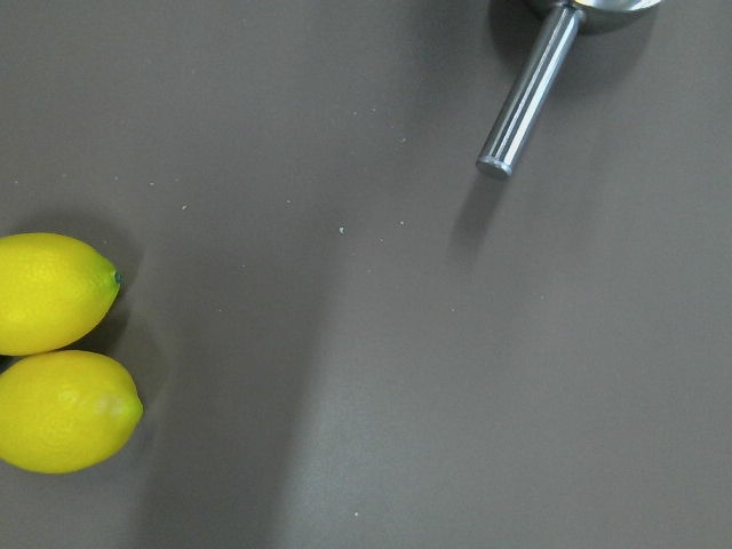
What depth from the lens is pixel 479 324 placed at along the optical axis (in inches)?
12.72

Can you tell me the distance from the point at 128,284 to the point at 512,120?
0.245m

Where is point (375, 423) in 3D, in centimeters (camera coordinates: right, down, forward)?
(0.5, 9.3, 32.7)

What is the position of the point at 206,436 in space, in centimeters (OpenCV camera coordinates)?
(-10.1, 10.2, 33.0)

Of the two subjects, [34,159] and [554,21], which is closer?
[554,21]

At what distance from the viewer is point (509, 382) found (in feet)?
1.061

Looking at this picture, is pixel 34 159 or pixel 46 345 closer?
pixel 46 345

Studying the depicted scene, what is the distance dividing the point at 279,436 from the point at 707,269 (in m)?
0.279

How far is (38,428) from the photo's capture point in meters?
0.267

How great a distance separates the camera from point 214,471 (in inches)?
13.03

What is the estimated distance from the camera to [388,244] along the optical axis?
32.4cm

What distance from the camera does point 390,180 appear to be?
12.69 inches

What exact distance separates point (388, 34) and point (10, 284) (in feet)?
0.825

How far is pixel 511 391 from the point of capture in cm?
32.4

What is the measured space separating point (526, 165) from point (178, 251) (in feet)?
0.719

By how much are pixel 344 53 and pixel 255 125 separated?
0.070 m

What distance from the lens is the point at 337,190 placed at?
1.062 feet

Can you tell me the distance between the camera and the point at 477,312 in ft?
1.059

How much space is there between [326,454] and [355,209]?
153 millimetres

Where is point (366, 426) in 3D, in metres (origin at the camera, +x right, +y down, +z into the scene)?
(-0.001, 0.095, 0.327)
